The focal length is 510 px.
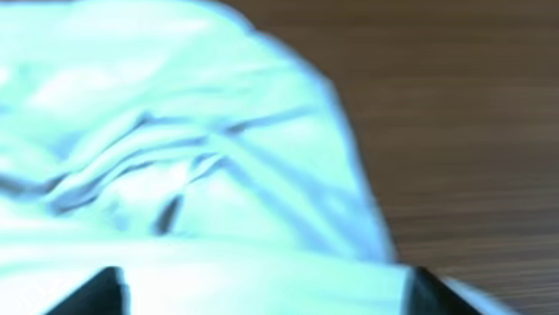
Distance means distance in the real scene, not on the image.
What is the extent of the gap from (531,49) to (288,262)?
8.35 inches

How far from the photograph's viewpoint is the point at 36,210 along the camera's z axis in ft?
0.780

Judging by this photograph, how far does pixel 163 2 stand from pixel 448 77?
180 millimetres

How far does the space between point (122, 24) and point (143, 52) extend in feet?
0.077

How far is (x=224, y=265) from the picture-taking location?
24.1cm

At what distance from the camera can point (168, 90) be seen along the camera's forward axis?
0.926 ft

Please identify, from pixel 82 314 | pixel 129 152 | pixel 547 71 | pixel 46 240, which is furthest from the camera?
pixel 547 71

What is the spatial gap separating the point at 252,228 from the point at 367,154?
0.249 feet

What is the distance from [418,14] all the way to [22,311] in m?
0.276

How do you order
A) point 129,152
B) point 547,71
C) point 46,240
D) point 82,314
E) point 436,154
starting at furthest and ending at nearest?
1. point 547,71
2. point 436,154
3. point 129,152
4. point 46,240
5. point 82,314

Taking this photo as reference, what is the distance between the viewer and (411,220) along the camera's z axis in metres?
0.266

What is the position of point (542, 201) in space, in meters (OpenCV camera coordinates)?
(0.141, 0.023, 0.278)

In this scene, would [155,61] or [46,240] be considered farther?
[155,61]

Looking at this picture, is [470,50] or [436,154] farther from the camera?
[470,50]

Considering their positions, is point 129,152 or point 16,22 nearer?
point 129,152

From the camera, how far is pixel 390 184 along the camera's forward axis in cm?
27.3

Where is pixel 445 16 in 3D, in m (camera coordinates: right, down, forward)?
(0.108, -0.092, 0.327)

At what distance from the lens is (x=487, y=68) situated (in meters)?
0.312

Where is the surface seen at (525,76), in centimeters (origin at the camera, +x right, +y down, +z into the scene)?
(15.2, -5.1, 31.3)

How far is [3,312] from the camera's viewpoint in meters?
0.219

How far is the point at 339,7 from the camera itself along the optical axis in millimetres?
322

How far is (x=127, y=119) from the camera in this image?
0.269m

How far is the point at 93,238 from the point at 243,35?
5.66 inches
